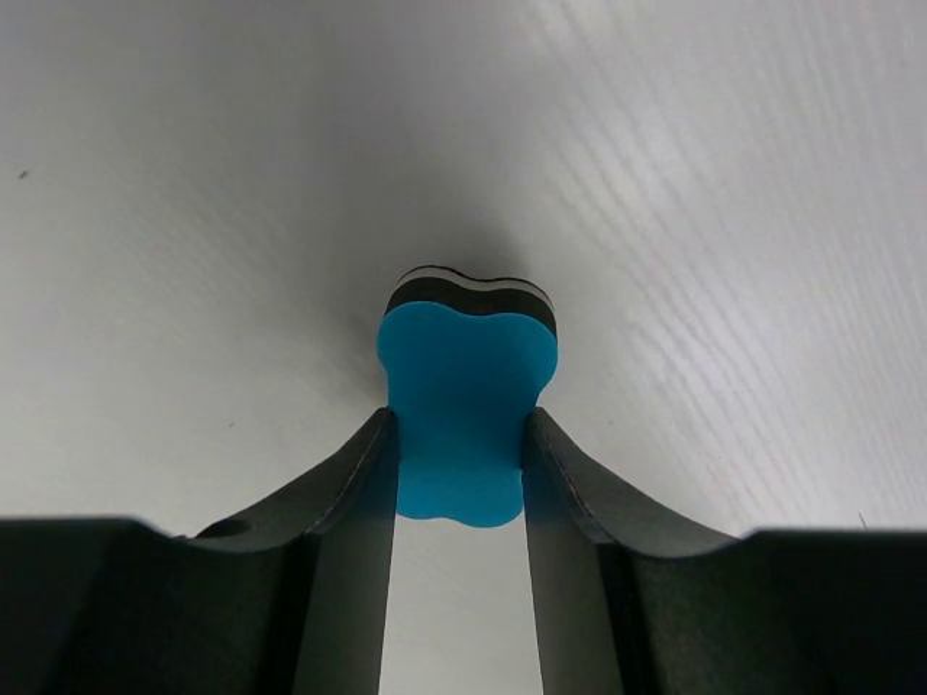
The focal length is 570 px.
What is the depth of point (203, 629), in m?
0.045
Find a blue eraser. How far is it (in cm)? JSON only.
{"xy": [465, 343], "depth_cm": 13.2}
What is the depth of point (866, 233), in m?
0.142
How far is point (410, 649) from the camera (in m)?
0.268
